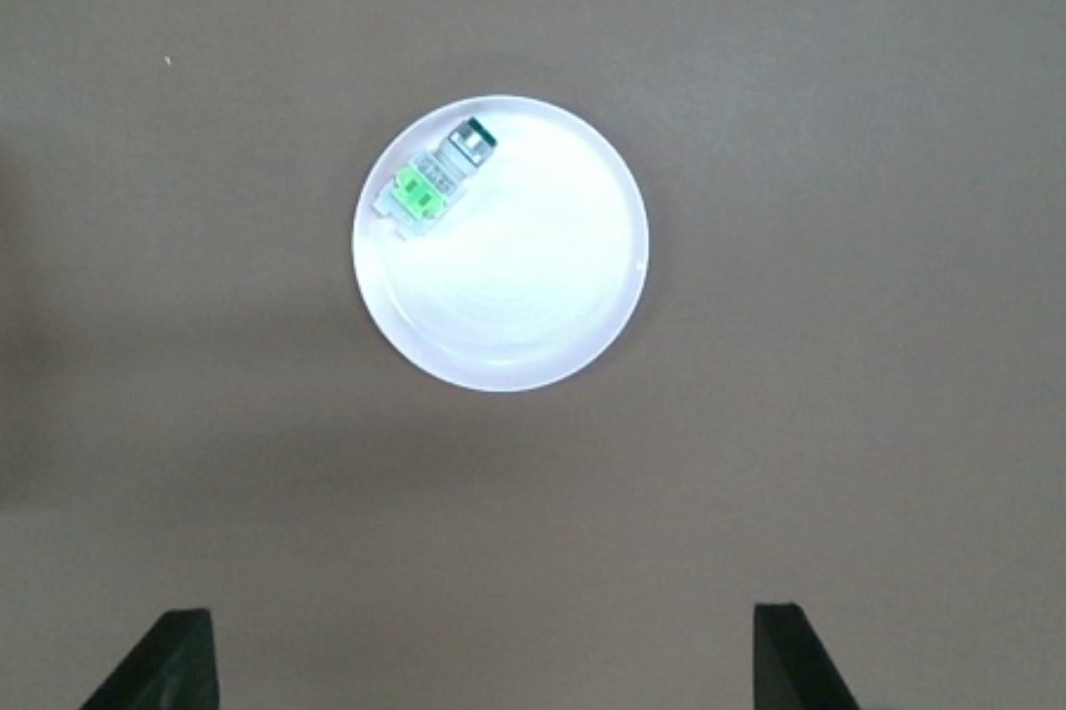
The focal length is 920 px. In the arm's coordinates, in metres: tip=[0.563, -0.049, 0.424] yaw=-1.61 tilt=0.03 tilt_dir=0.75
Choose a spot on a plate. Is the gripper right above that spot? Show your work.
Plate: at (522, 286)
Going straight down, the gripper lands at: (536, 321)
Error right in the image ≈ -0.009 m
Error up in the image ≈ 0.023 m
Image right, in the arm's axes = (cos(yaw), sin(yaw)) = (cos(-1.61), sin(-1.61)) = (-0.039, -0.999)
Image up, in the arm's axes = (-sin(yaw), cos(yaw)) = (0.999, -0.039)
Move = error right * image right + error up * image up = -0.009 * (-0.039, -0.999) + 0.023 * (0.999, -0.039) = (0.023, 0.008) m
Target = tip + move = (0.563, -0.049) + (0.023, 0.008) = (0.586, -0.041) m
Length of the move = sqrt(0.023^2 + 0.008^2) = 0.024 m
Lined up (within 0.02 m)? 0.024 >= 0.02, so no
